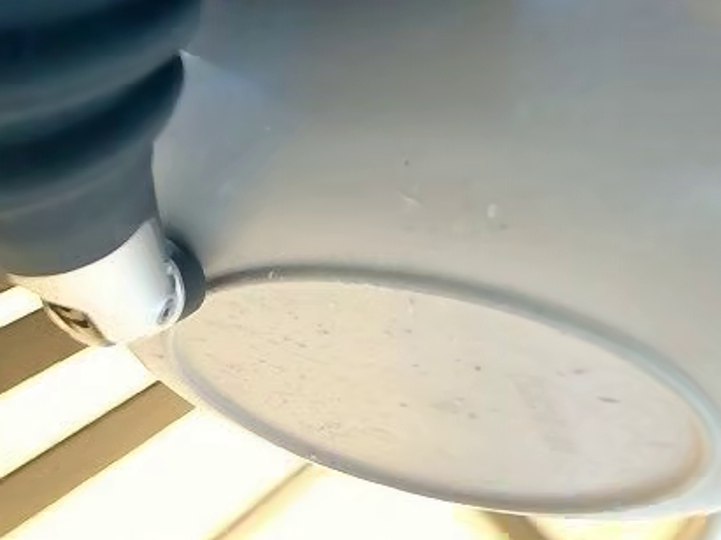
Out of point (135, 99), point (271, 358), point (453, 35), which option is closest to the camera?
point (135, 99)

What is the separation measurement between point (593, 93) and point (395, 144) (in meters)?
0.03

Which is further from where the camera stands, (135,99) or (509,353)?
(509,353)

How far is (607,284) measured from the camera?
0.10 meters

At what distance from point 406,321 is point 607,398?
0.149 feet

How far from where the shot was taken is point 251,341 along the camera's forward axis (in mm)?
141

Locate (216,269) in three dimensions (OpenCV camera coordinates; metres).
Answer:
(-0.029, 0.000, 0.109)

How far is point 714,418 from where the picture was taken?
124 millimetres

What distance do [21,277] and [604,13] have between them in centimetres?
9.7

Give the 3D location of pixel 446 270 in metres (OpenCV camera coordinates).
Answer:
(0.015, 0.000, 0.101)

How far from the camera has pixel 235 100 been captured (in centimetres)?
9.3

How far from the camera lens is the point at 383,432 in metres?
0.18

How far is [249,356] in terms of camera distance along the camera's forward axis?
5.87 inches

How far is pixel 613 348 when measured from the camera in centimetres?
11.1

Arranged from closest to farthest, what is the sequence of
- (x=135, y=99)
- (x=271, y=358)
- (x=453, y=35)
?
(x=135, y=99) < (x=453, y=35) < (x=271, y=358)

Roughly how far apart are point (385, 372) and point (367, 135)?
7.0cm

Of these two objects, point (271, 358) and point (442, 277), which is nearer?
point (442, 277)

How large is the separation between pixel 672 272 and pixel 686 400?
3.4 centimetres

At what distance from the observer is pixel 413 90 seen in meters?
0.09

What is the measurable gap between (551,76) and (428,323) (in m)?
0.05

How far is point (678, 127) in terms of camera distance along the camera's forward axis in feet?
0.30

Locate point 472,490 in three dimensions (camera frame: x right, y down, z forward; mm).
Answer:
(37, 76, 205)
